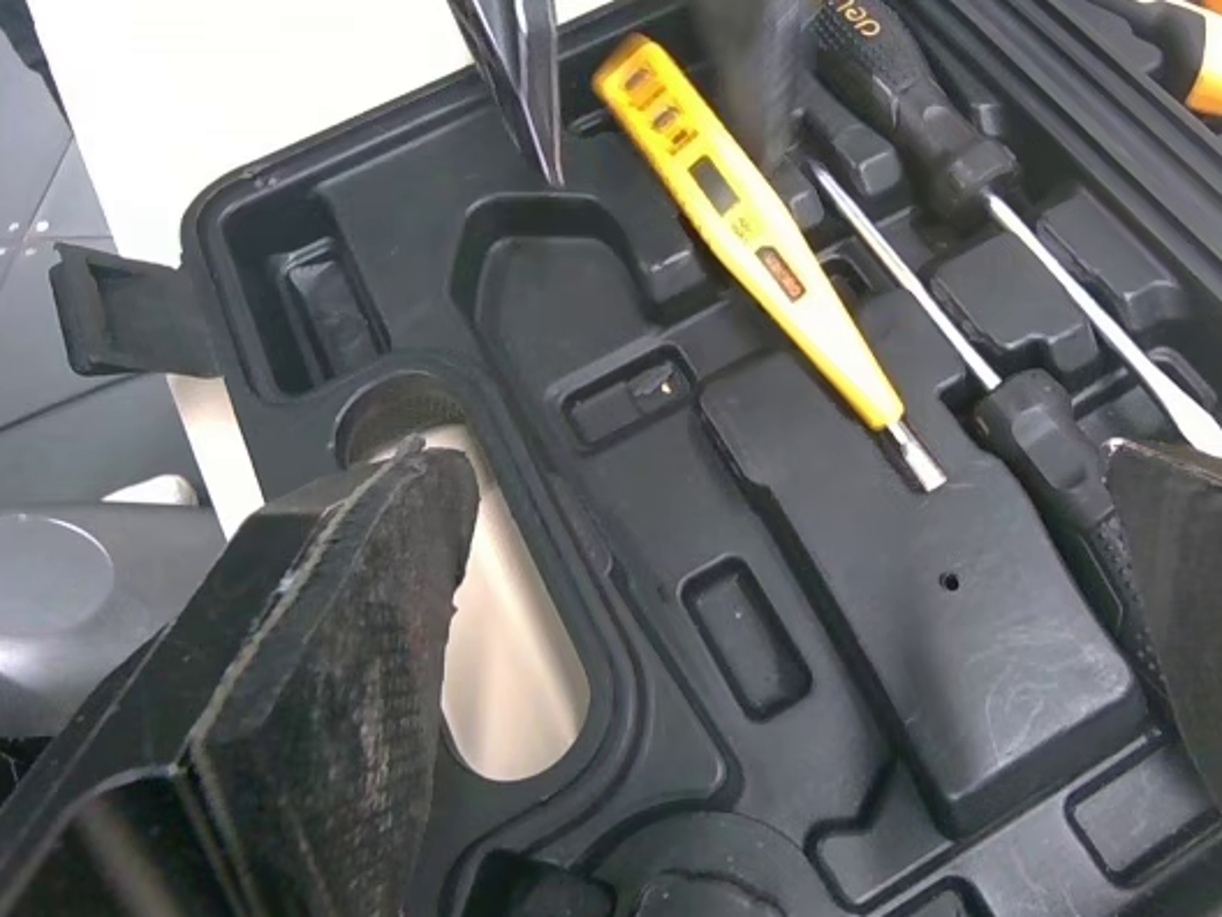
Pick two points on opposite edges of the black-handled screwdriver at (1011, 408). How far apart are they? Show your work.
Real span ≈ 1.7 cm
Opposite edges: (977, 432), (1054, 380)
Apparent span = √((1054 − 977)² + (432 − 380)²) = 93 px
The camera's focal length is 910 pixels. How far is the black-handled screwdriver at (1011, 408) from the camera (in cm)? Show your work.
Depth = focal length × real span ÷ apparent span = 910 × 1.7 ÷ 93 = 16.6 cm
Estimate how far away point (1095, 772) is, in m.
0.150
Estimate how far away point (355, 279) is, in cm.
20.7
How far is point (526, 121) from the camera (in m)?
0.163
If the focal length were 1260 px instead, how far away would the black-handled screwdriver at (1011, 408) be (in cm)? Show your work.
Depth = focal length × real span ÷ apparent span = 1260 × 1.7 ÷ 93 = 23.0 cm
